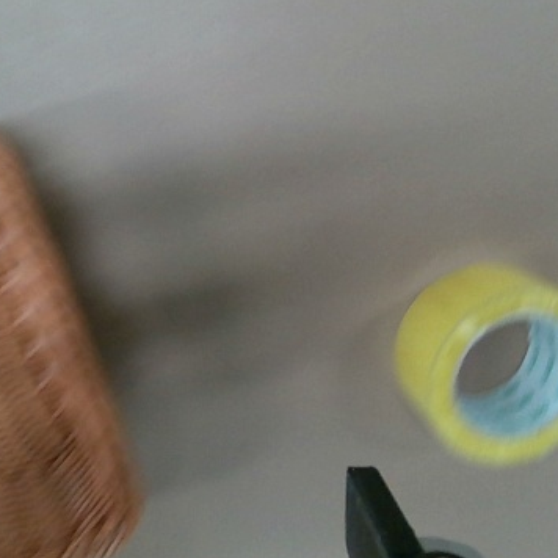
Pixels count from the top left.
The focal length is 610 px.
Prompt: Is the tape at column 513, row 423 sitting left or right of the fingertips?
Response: Easy: right.

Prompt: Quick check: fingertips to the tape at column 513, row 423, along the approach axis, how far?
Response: The tape at column 513, row 423 is 0.202 meters ahead.

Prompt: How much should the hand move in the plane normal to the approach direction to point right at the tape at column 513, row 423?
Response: You'd move 0.198 meters right and 0.062 meters down.

